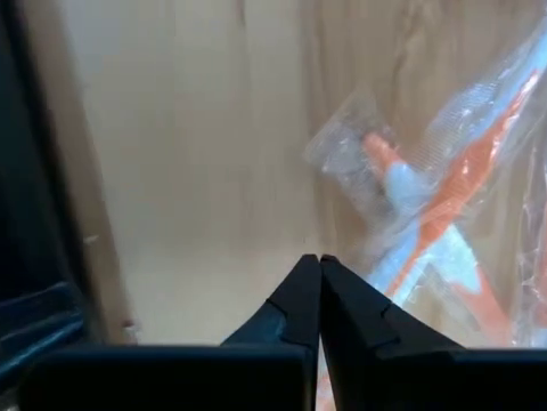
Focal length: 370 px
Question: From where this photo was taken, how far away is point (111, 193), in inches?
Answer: 4.1 in from the camera.

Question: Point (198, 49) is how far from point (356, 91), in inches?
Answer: Around 1.8 in, point to point.

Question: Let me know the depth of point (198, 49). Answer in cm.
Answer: Approximately 9.8 cm.

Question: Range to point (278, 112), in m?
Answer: I'd say 0.107 m.

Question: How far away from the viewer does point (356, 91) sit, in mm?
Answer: The camera is 109 mm from point (356, 91).

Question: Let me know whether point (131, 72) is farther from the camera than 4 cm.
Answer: yes

